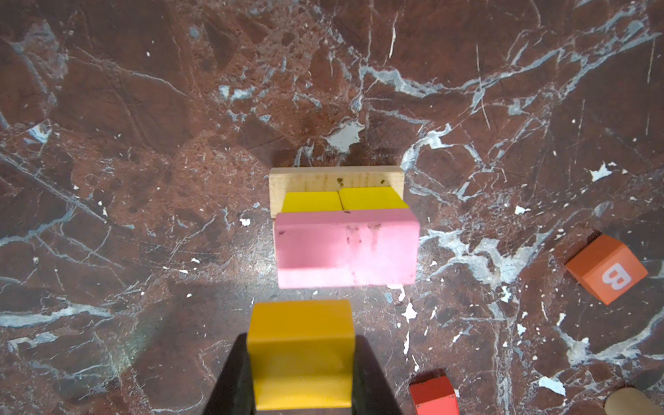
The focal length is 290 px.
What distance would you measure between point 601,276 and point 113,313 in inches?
12.51

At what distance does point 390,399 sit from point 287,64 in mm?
145

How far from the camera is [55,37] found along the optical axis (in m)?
0.14

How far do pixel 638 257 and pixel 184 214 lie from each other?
29.8 cm

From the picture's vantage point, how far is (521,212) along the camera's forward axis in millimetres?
196

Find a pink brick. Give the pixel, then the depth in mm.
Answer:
[346, 250], 126 mm

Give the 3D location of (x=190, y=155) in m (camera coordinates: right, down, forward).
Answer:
(-0.083, -0.029, 0.166)

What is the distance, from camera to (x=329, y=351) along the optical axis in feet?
0.28

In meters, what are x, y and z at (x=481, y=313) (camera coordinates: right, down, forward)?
(0.104, 0.069, 0.221)

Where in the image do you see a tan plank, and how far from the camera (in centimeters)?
(335, 177), 16.3 centimeters

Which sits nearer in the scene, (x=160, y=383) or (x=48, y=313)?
(x=48, y=313)

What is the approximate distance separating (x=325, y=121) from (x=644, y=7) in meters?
0.17

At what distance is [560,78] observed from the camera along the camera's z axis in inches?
6.64

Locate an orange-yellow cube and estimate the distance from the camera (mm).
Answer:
[301,352], 86 mm

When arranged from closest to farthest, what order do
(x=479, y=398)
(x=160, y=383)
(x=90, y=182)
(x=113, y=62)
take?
(x=113, y=62), (x=90, y=182), (x=160, y=383), (x=479, y=398)

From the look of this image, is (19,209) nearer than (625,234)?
Yes

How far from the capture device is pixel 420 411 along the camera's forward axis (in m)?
0.23

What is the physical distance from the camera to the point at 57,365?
8.25 inches

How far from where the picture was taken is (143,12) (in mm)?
139

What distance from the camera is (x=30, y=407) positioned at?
22.1cm
